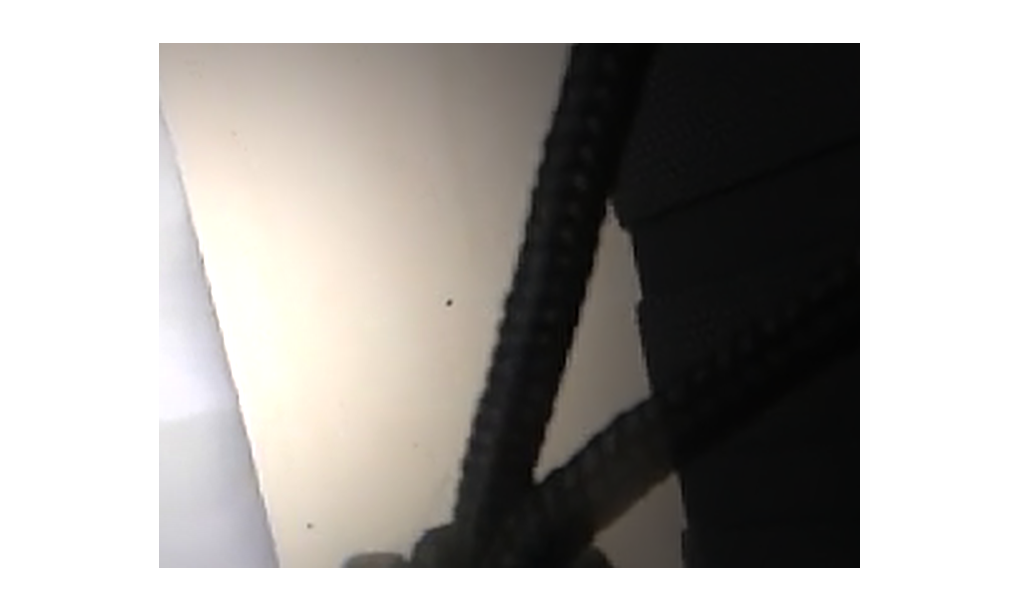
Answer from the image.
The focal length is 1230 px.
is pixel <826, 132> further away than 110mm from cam Yes.
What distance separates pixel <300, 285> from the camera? ~409mm.
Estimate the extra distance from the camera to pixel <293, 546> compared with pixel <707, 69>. ~247mm.
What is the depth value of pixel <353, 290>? ~385mm.
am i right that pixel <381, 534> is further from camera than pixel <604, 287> Yes.
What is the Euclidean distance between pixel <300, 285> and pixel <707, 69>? ~246mm.
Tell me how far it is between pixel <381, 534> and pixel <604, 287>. ~134mm.
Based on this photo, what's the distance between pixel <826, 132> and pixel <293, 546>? ~309mm.
